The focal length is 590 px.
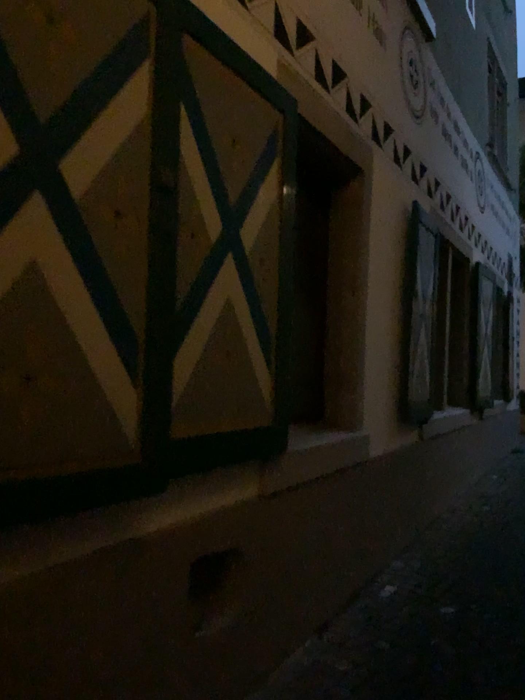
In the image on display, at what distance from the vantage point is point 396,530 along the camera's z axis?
13.1 ft

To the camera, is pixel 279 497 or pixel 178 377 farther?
pixel 279 497

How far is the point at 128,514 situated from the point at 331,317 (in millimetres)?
2008

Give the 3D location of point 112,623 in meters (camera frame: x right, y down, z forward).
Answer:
(-0.42, 0.79, 1.65)

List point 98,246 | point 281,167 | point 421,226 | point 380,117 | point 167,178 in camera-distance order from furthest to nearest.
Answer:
point 421,226 → point 380,117 → point 281,167 → point 167,178 → point 98,246

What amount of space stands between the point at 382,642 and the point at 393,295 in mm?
2100

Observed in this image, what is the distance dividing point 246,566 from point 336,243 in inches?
75.9

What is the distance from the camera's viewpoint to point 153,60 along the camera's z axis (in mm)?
1645

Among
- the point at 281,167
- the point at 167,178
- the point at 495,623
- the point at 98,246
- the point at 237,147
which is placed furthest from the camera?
the point at 495,623

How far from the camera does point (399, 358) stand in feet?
13.3

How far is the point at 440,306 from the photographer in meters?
4.73

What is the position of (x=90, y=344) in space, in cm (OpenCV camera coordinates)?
(-43, 1, 146)

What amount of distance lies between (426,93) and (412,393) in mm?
2403

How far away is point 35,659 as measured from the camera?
4.65 ft

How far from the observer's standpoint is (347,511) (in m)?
3.20

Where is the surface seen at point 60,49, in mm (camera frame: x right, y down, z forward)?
(-476, -694, 1386)

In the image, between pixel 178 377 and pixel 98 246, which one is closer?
pixel 98 246

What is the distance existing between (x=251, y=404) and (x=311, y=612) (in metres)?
1.23

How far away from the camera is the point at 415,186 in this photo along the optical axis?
4.37 metres

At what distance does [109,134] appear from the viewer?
1.52 metres

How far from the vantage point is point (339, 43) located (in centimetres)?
311

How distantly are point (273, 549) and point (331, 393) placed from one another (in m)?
1.14

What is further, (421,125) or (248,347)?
(421,125)
